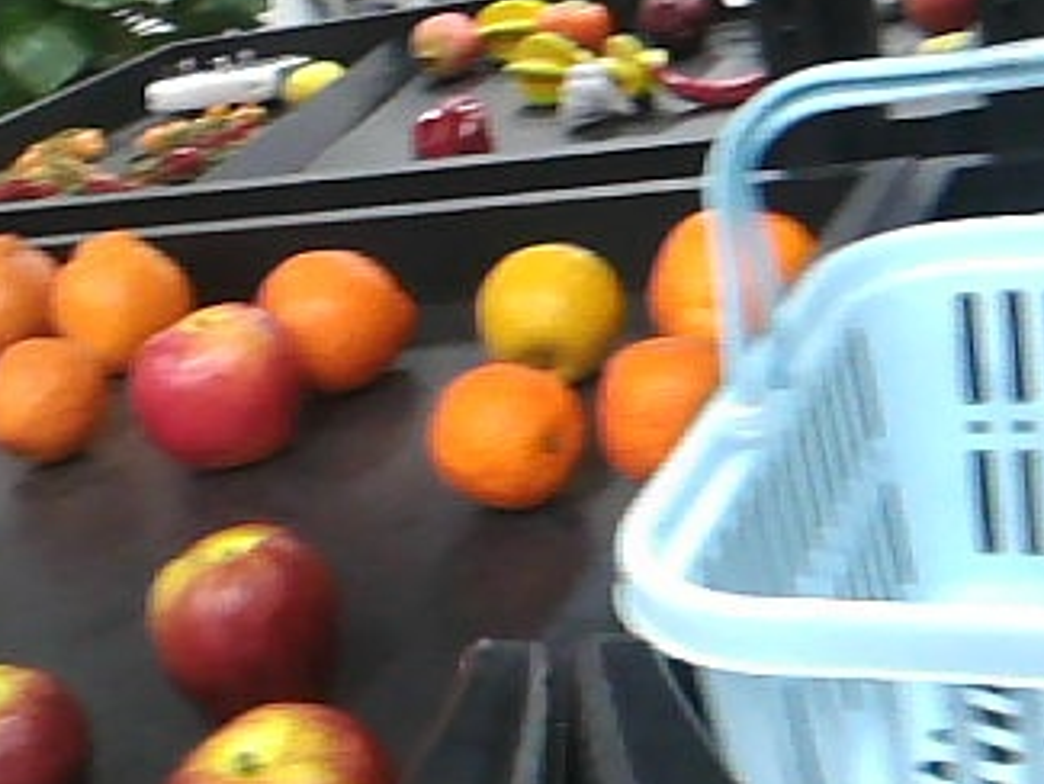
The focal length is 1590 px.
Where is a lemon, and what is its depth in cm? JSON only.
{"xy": [550, 300], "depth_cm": 90.3}
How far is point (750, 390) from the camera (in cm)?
49.6
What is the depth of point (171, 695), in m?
0.70
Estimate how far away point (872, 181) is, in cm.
95.6
